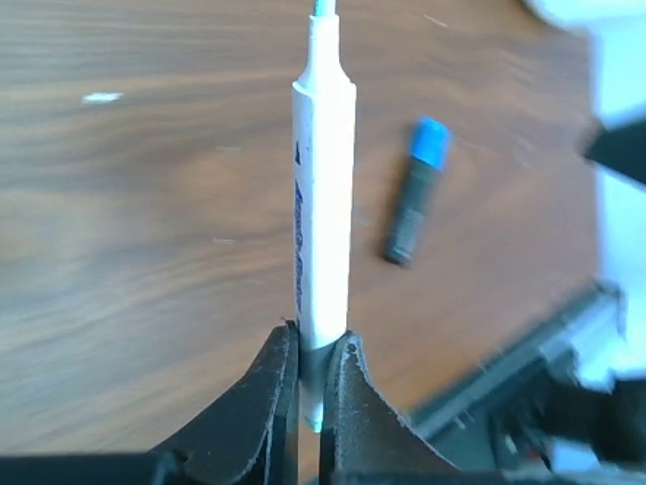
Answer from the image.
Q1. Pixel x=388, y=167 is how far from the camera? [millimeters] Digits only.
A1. 389

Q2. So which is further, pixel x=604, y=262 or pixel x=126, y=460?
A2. pixel x=604, y=262

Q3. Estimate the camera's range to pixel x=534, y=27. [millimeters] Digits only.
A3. 552

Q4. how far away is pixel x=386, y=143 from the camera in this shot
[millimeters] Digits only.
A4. 388

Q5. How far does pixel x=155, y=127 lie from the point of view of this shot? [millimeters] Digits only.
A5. 264

